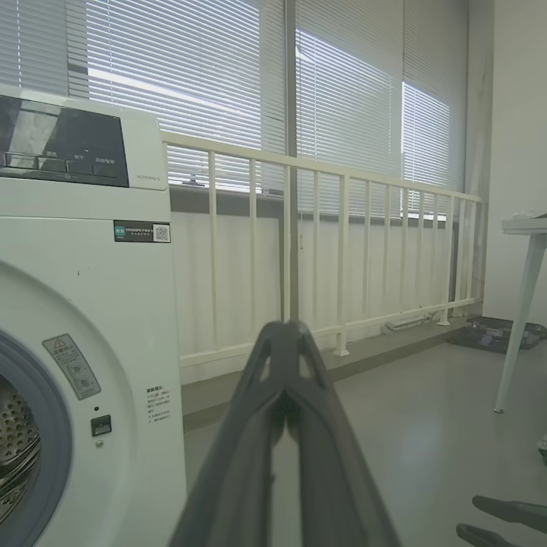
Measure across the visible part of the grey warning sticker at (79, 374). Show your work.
Actual span ≈ 7.9 cm
Endpoints: (54, 337), (93, 395)
Apparent span = sqrt((93 - 54)^2 + (395 - 337)^2) = 70 px
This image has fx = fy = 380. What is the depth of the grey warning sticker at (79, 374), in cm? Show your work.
Distance = focal length * actual span / apparent span = 380 * 7.9 / 70 = 42.9 cm
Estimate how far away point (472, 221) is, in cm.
231.5
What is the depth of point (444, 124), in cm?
234.5
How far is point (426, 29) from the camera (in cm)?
218.9
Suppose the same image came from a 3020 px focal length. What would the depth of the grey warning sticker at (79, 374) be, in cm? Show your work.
Distance = focal length * actual span / apparent span = 3020 * 7.9 / 70 = 340.8 cm
